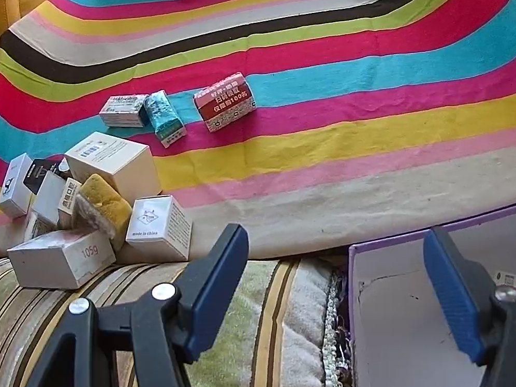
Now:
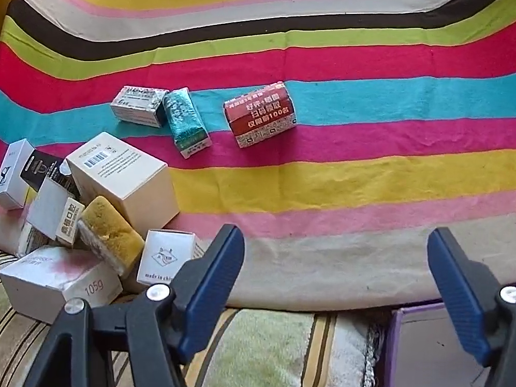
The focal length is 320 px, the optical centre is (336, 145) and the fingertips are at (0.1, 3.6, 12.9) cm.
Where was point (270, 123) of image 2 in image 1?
[232, 107]
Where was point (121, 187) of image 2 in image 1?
[111, 166]
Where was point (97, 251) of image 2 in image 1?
[92, 220]
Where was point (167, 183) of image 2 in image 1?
[151, 165]
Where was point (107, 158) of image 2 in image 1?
[99, 149]
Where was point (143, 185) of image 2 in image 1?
[129, 163]
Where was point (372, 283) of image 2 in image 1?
[326, 227]
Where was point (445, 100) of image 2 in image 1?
[387, 73]
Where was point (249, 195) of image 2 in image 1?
[219, 168]
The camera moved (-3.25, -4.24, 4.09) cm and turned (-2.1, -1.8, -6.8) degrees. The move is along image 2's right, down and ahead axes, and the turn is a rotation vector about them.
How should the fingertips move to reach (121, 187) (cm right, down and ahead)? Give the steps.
Same point in image 1: (111, 166)
Lens distortion: too large to triangulate
Estimated depth ≈ 18.7 cm
Right of the camera ≈ -15.2 cm
Down from the camera ≈ 3.0 cm
Offset = (right, down, depth) − fingertips = (-15.2, 3.0, 18.7) − (0.1, 3.6, 12.9) = (-15.3, -0.6, 5.8) cm
Would closing now pinch that exact spot? no
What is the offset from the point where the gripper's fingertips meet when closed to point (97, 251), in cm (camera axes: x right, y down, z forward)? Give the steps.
Same point in image 1: (92, 220)
Lens distortion: too large to triangulate
Estimated depth ≈ 16.5 cm
Right of the camera ≈ -16.6 cm
Down from the camera ≈ 7.4 cm
Offset = (right, down, depth) − fingertips = (-16.6, 7.4, 16.5) − (0.1, 3.6, 12.9) = (-16.7, 3.8, 3.6) cm
Would closing now pinch that exact spot? no
